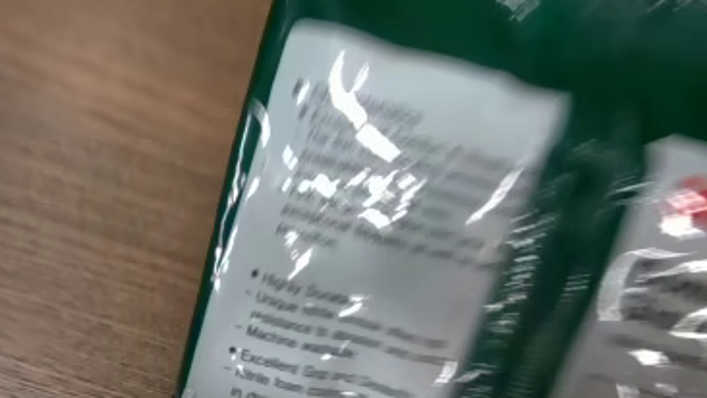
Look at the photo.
1. So how far away from us is the spot at 14,292 in this picture (centimetres)? Just the number.
12.7
2. Depth of the spot at 138,143 from the viewer (centimetres)? Just the number.
12.8
3. So how far away from us is the spot at 53,169 in this picture (centimetres)? Just the number.
12.7
4. In this picture, how far from the camera is the spot at 49,124 (centimetres)? Just the number.
12.7
5. Along the viewing direction, how far away is the spot at 228,395 (centimetres)? Just the number.
11.8
